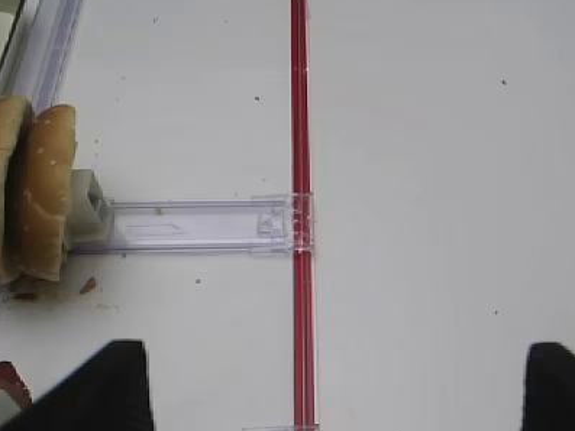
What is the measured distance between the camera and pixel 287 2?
52.8 centimetres

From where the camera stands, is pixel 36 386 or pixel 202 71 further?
pixel 202 71

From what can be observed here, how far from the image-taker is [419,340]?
14.38 inches

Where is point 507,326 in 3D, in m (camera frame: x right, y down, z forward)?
(0.116, 0.059, 0.369)

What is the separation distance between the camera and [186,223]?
0.411 m

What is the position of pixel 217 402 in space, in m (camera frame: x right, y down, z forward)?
(-0.033, 0.091, 0.349)

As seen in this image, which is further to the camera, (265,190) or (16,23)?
(16,23)

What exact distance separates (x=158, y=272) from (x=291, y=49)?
195 mm

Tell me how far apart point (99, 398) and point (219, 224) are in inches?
12.29

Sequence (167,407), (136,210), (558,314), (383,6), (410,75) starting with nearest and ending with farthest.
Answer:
1. (167,407)
2. (558,314)
3. (136,210)
4. (410,75)
5. (383,6)

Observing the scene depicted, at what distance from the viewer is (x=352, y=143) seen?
44.5 centimetres

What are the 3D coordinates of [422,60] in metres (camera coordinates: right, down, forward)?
(0.095, -0.109, 0.489)

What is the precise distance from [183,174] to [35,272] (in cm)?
11.2

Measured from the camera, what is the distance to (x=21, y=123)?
1.134 ft

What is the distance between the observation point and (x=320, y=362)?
1.180 ft

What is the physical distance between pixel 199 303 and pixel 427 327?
4.80 inches

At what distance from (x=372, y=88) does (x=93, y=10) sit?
0.698 ft

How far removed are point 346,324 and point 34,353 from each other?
15.8 cm

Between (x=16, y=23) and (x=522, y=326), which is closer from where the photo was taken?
(x=522, y=326)

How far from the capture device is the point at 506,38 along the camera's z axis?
1.643 ft

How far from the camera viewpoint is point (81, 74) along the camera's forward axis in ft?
1.590

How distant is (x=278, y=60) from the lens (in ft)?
1.611

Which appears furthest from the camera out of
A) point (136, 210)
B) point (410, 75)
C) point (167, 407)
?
point (410, 75)
